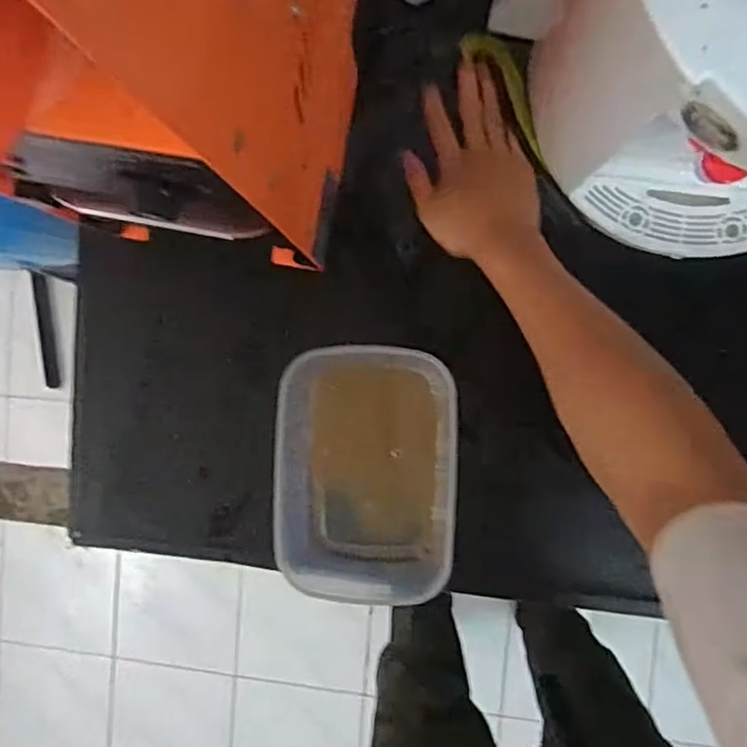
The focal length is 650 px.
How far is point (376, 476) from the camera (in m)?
0.52
